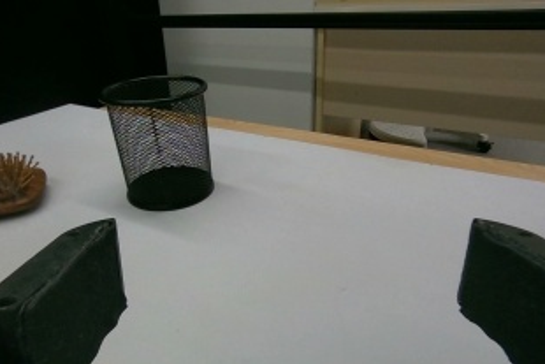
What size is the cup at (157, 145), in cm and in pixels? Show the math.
True span ≈ 12.6 cm
Opposite edges: (152, 76), (162, 209)
Apparent span = √((162 - 152)² + (209 - 76)²) = 133 px
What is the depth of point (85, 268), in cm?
7.7
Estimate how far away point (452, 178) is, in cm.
36.5
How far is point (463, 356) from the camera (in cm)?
19.3
